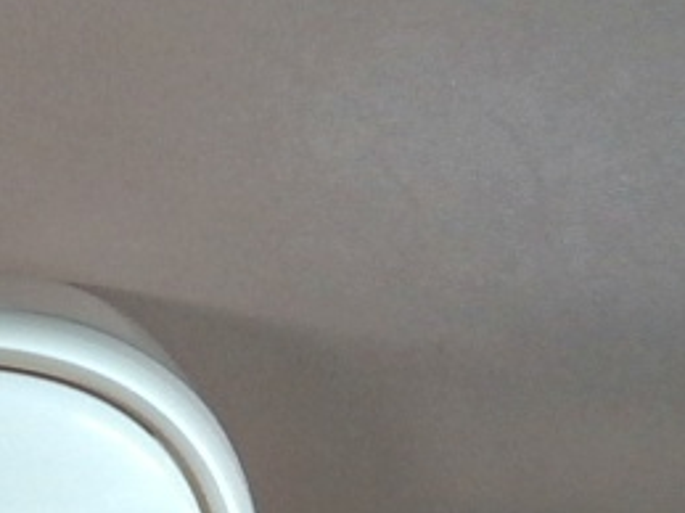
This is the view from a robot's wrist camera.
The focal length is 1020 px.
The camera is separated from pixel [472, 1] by 13 inches.
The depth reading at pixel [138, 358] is 7 inches.
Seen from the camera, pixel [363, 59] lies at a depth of 12 inches.
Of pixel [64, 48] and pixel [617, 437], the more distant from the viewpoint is pixel [617, 437].
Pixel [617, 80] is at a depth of 13 inches.
